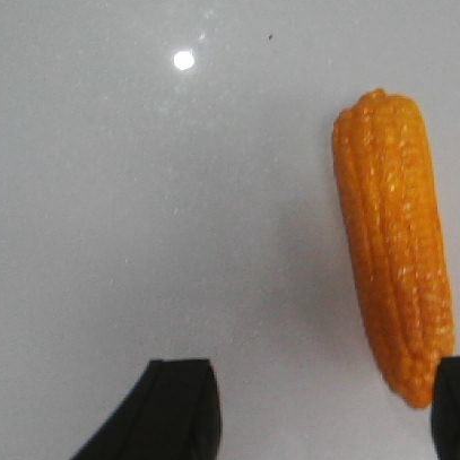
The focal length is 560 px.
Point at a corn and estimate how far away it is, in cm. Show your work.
Location: (381, 155)
Edges: (371, 92), (423, 407)
Apparent size = √((423 − 371)² + (407 − 92)²) = 319 px
Real size ≈ 14.2 cm
Depth = focal length × real size / apparent size = 560 × 14.2 / 319 = 24.9 cm
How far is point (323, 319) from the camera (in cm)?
26.9
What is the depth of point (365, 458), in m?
0.257
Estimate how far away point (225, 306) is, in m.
0.270
